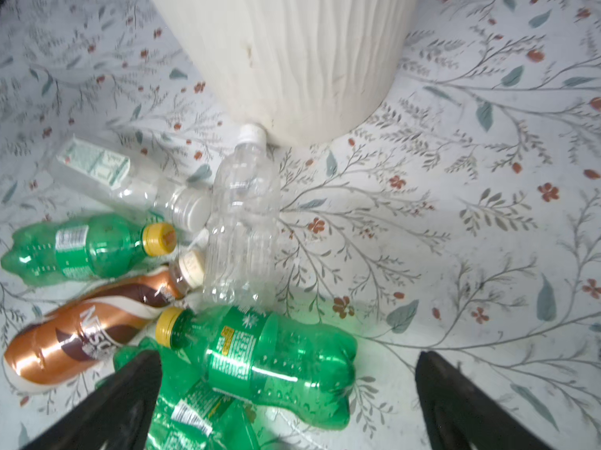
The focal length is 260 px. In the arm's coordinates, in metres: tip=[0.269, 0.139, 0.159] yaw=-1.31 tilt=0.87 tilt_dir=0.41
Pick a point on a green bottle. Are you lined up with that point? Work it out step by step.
Green bottle: at (275, 361)
Spot straight below the gripper: (310, 348)
Offset right in the image: about -0.024 m
Offset up in the image: about -0.007 m
Image right, in the arm's axes = (cos(yaw), sin(yaw)) = (cos(-1.31), sin(-1.31)) = (0.258, -0.966)
Image up, in the arm's axes = (-sin(yaw), cos(yaw)) = (0.966, 0.258)
Move = offset right * image right + offset up * image up = -0.024 * (0.258, -0.966) + (-0.007) * (0.966, 0.258) = (-0.013, 0.021) m
New position = tip + move = (0.269, 0.139) + (-0.013, 0.021) = (0.256, 0.160) m
Distance to move = sqrt((-0.013)^2 + 0.021^2) = 0.025 m
Lined up (within 0.02 m)? 0.025 >= 0.02, so no
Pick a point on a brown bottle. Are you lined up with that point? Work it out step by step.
Brown bottle: at (81, 332)
Spot straight below the gripper: (310, 348)
Offset right in the image: about -0.184 m
Offset up in the image: about 0.011 m
Image right, in the arm's axes = (cos(yaw), sin(yaw)) = (cos(-1.31), sin(-1.31)) = (0.258, -0.966)
Image up, in the arm's axes = (-sin(yaw), cos(yaw)) = (0.966, 0.258)
Move = offset right * image right + offset up * image up = -0.184 * (0.258, -0.966) + 0.011 * (0.966, 0.258) = (-0.037, 0.181) m
New position = tip + move = (0.269, 0.139) + (-0.037, 0.181) = (0.232, 0.320) m
Distance to move = sqrt((-0.037)^2 + 0.181^2) = 0.185 m
Lined up (within 0.02 m)? 0.185 >= 0.02, so no
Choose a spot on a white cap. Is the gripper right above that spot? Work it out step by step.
White cap: at (251, 131)
Spot straight below the gripper: (310, 348)
Offset right in the image: about -0.051 m
Offset up in the image: about 0.180 m
Image right, in the arm's axes = (cos(yaw), sin(yaw)) = (cos(-1.31), sin(-1.31)) = (0.258, -0.966)
Image up, in the arm's axes = (-sin(yaw), cos(yaw)) = (0.966, 0.258)
Move = offset right * image right + offset up * image up = -0.051 * (0.258, -0.966) + 0.180 * (0.966, 0.258) = (0.161, 0.096) m
New position = tip + move = (0.269, 0.139) + (0.161, 0.096) = (0.430, 0.235) m
Distance to move = sqrt(0.161^2 + 0.096^2) = 0.187 m
Lined up (within 0.02 m)? 0.187 >= 0.02, so no
